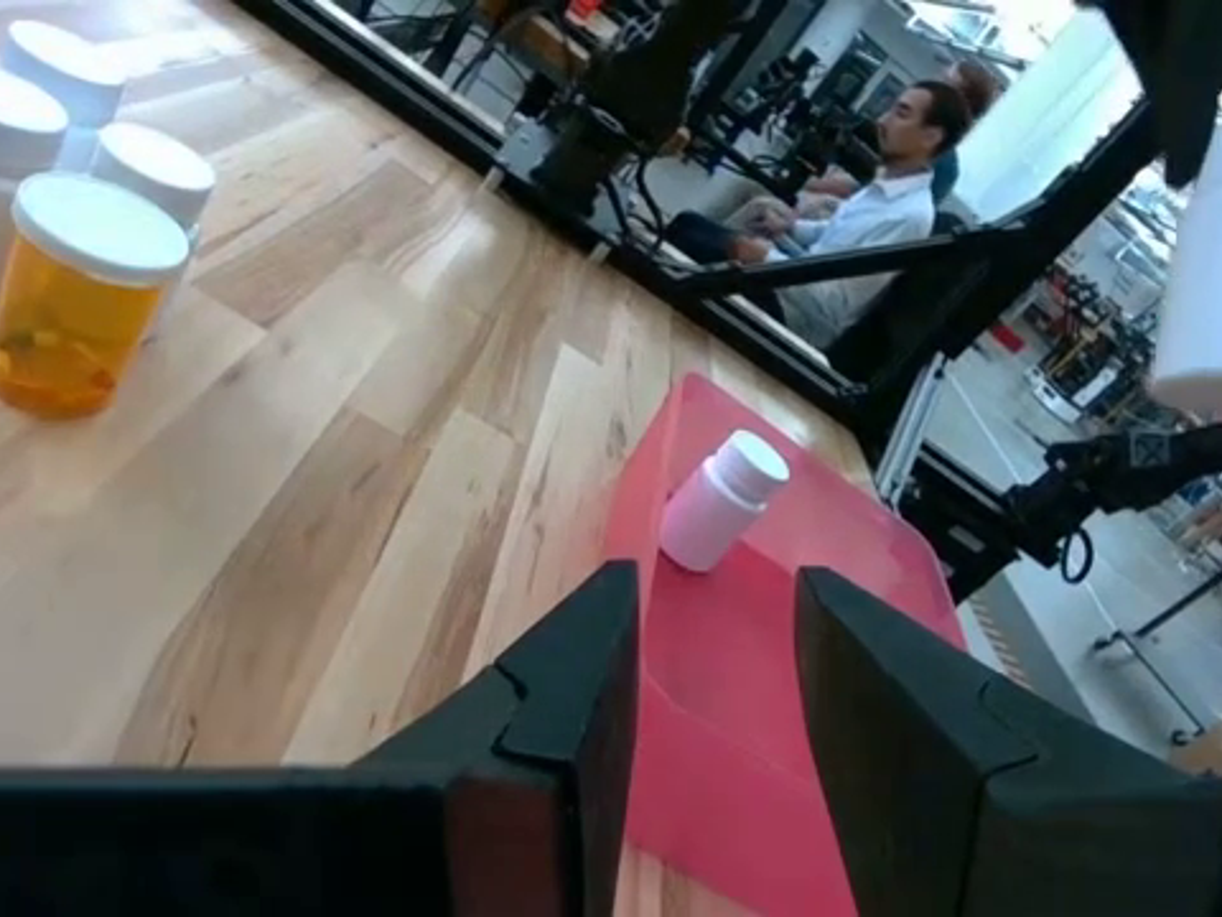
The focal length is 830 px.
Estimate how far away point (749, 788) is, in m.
0.267
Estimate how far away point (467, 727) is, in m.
0.064
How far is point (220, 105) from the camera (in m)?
0.504
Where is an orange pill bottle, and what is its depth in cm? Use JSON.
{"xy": [100, 245], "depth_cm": 24.2}
